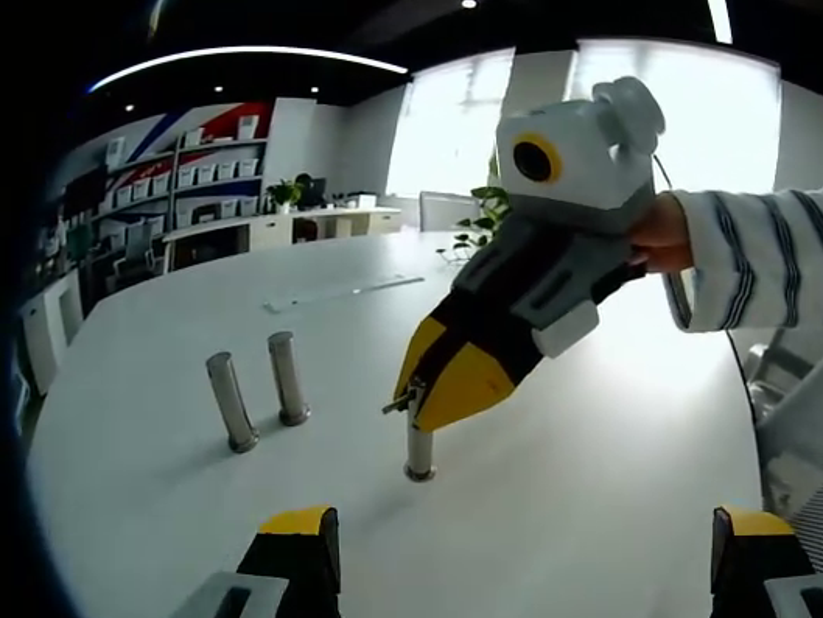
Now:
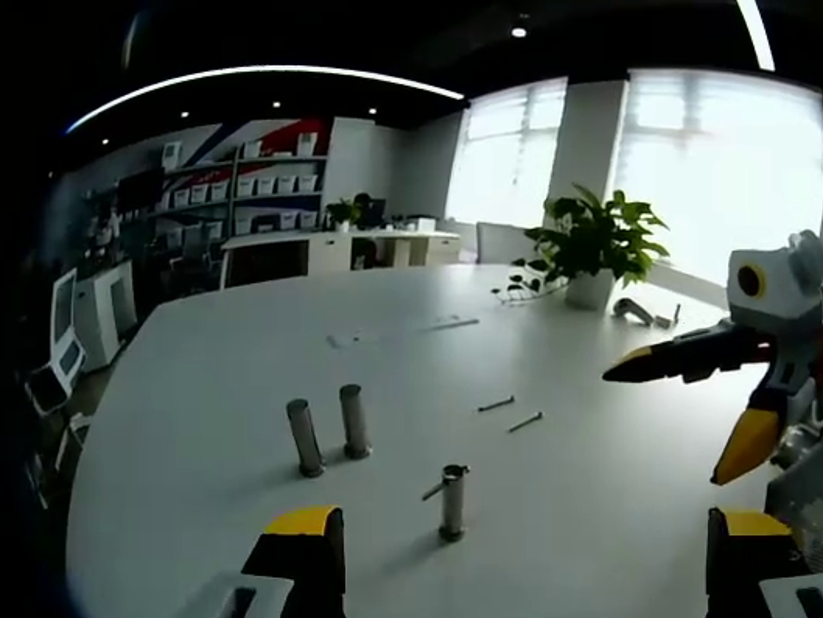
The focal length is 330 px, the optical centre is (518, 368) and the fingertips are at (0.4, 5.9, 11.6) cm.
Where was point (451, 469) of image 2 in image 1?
[398, 405]
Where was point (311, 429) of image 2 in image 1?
[236, 390]
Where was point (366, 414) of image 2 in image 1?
[299, 369]
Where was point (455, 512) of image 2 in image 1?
[422, 453]
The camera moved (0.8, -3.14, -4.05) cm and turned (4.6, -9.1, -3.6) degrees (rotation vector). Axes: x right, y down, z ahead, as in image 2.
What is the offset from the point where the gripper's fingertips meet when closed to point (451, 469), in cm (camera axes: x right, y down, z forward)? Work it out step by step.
Match in image 1: (398, 405)
Lens distortion: small
Corrected for the turn = (398, 405) rotated by (-4.6, 9.1, 3.6) degrees = (451, 424)
Parallax in y = 424 - 469 = -45 px
Pixels from centre = 424 - 368 = 56 px
Depth = (focal length * move down - pixels from centre * move ahead) / parallax = (330 * (-3.14) - 56 * (-4.05)) / (-45) = (-1036.2 - (-226.8)) / (-45) = -809.4 / (-45) = 18.0 cm
Right of the camera: about -3.8 cm
Down from the camera: about 5.8 cm
Offset = (right, down, depth) - fingertips = (-3.8, 5.8, 18.0) - (0.4, 5.9, 11.6) = (-4.2, -0.1, 6.4) cm
Between the fingers? no
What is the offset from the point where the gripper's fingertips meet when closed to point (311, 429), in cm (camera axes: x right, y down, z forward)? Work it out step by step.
Match in image 1: (236, 390)
Lens distortion: too large to triangulate
Depth by eye: about 21.7 cm
Right of the camera: about -16.1 cm
Down from the camera: about 4.7 cm
Offset = (right, down, depth) - fingertips = (-16.1, 4.7, 21.7) - (0.4, 5.9, 11.6) = (-16.5, -1.2, 10.1) cm
Between the fingers? no
